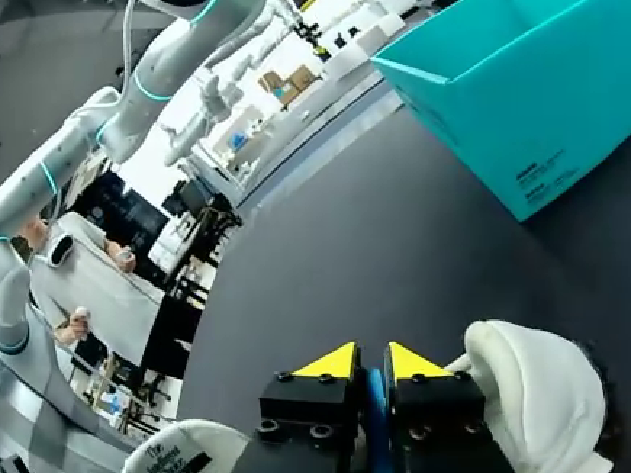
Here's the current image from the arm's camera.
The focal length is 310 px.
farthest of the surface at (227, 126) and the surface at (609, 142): The surface at (227, 126)
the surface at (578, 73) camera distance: 13.1 cm
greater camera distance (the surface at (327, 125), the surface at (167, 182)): The surface at (167, 182)
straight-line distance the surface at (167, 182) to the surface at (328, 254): 557.4 cm
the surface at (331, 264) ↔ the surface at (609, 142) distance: 35.6 cm
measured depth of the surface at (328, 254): 42.9 cm
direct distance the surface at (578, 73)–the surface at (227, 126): 481.0 cm
